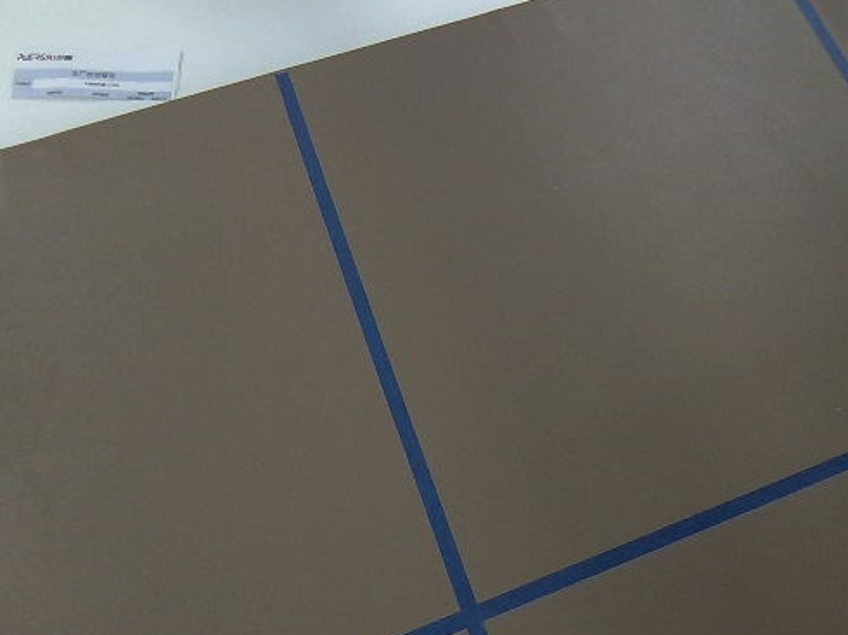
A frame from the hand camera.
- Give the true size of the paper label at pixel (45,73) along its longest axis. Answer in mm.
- around 140mm
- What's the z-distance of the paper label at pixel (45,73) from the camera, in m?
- around 0.693m
